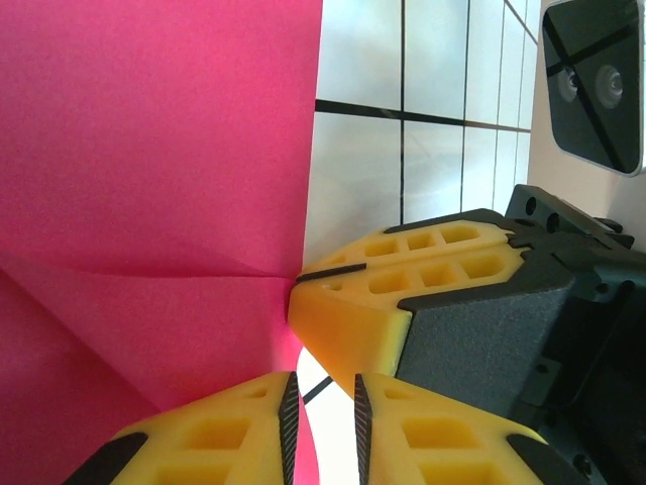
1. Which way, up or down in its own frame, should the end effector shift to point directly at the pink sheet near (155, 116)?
up
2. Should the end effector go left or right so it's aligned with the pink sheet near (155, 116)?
left
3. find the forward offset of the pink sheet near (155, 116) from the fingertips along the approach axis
18 mm
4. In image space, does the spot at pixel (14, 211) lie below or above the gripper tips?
above
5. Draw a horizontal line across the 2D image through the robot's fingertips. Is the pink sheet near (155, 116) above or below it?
above
